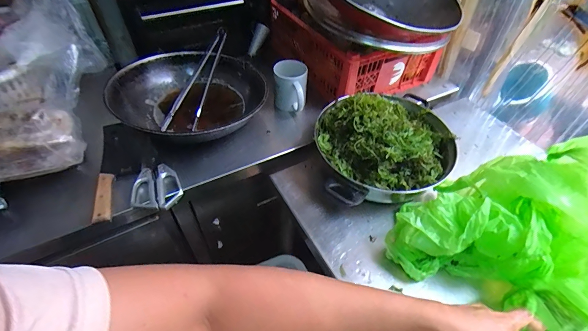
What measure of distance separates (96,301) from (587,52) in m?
0.800

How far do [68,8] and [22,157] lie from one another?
323 millimetres

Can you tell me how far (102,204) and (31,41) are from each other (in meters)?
0.349

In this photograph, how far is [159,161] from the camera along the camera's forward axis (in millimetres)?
611

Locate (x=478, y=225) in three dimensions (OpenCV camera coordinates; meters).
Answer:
(0.255, 0.083, 0.430)

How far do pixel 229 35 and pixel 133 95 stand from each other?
11.88 inches

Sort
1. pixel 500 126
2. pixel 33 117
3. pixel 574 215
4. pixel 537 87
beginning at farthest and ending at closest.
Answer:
pixel 500 126
pixel 537 87
pixel 33 117
pixel 574 215

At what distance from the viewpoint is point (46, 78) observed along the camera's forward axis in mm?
594

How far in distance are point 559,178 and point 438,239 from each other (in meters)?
0.177

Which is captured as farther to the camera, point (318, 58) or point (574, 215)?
point (318, 58)

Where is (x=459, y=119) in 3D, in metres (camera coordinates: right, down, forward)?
(0.429, -0.119, 0.807)

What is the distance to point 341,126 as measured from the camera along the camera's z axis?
23.37 inches

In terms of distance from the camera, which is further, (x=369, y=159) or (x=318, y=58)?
(x=318, y=58)

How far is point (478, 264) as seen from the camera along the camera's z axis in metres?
0.493

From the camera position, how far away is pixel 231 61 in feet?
2.491

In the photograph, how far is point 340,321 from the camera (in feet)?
0.893

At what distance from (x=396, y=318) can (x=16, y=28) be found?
823 mm

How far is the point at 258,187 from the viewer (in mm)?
791

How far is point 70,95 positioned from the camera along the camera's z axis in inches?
23.51

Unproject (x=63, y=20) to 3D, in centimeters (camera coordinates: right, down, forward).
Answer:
(-45.2, -28.6, 61.1)

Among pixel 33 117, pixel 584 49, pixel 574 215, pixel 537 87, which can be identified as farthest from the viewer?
pixel 537 87

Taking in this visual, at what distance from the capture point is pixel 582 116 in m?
0.615

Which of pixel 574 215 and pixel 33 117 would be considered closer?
pixel 574 215
